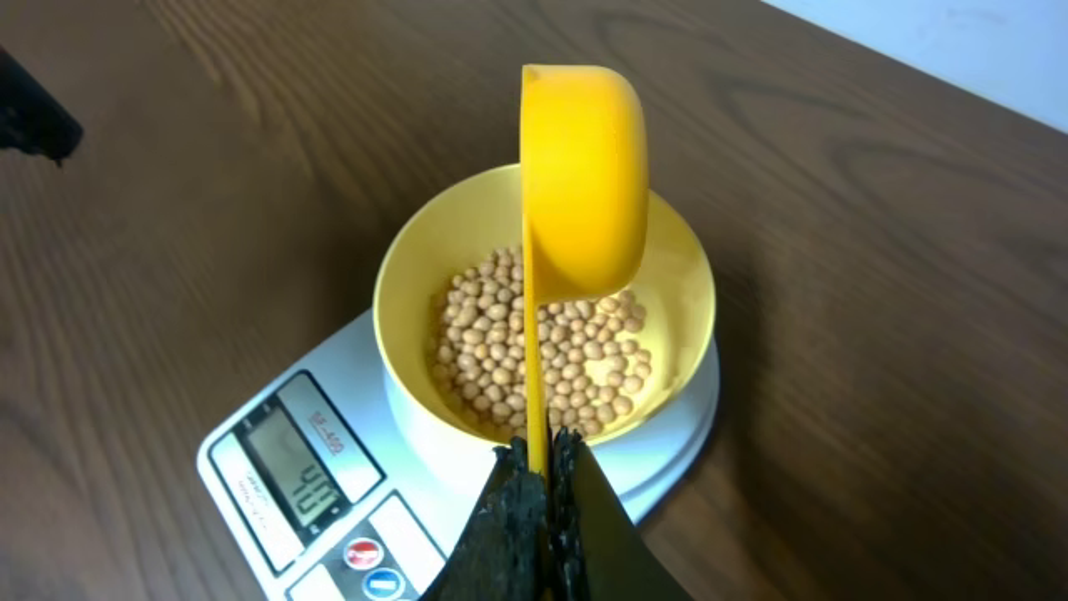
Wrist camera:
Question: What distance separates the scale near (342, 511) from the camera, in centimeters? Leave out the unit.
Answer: 21.7

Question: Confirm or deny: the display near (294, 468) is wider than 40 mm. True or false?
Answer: False.

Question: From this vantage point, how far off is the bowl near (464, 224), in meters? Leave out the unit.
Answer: 0.229

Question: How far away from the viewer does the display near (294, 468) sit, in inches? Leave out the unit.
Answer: 9.0

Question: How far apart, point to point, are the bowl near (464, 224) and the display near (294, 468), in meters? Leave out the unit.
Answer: 0.126

